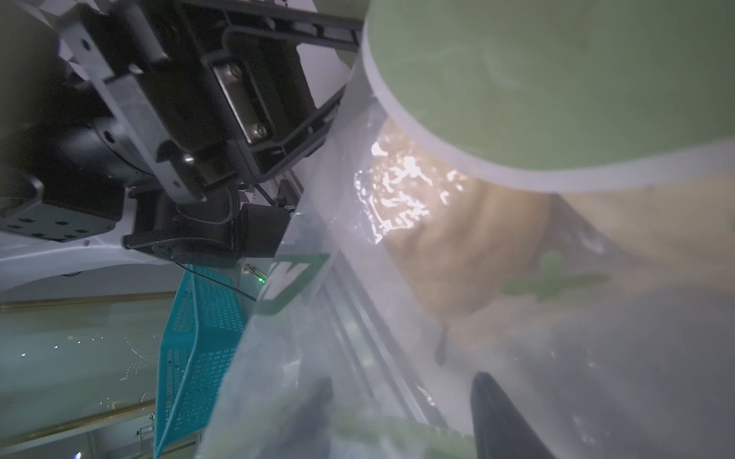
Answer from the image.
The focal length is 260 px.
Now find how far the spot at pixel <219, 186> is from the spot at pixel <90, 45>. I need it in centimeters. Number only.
5.6
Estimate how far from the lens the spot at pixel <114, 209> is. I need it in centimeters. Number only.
18.0
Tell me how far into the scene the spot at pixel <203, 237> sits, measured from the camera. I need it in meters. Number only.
0.247
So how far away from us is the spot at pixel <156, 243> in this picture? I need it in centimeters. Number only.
22.7
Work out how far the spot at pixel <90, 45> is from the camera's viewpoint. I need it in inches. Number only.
3.4
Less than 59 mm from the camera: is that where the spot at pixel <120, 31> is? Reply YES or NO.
NO
